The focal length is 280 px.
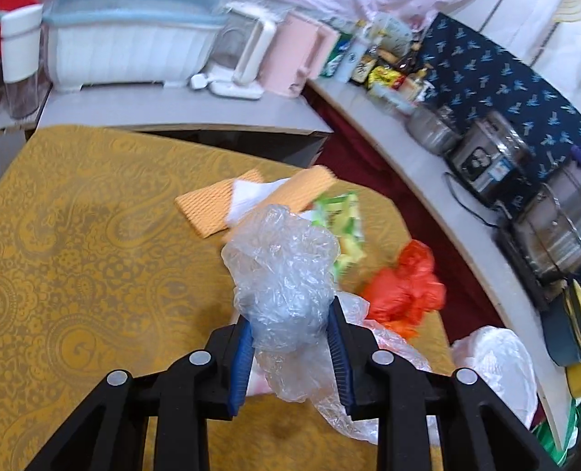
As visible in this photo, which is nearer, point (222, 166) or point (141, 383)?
point (141, 383)

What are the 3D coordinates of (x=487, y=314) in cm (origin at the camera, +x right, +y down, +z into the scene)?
(44.7, 18.1, 51.2)

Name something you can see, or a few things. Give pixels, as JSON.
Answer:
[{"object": "crumpled clear plastic bag", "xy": [285, 273]}]

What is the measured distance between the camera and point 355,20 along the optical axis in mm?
839

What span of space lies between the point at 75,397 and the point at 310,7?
3.516 ft

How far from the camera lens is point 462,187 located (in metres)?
0.754

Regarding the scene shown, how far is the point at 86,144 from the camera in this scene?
324mm

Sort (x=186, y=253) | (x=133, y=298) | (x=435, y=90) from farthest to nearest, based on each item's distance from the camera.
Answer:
(x=435, y=90)
(x=186, y=253)
(x=133, y=298)

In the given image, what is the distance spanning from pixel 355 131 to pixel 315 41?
0.901ft

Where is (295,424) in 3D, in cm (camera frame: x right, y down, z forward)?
(0.5, 18.2, 22.8)

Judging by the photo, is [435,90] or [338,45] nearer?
[338,45]

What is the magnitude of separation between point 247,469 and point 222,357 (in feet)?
0.658

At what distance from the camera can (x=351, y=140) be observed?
74.8 cm

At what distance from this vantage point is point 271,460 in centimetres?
19.7

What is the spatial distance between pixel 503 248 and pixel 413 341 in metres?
0.512

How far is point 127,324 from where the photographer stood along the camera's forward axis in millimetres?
224

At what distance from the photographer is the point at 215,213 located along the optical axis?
33.4cm

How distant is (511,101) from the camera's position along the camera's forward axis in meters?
0.733
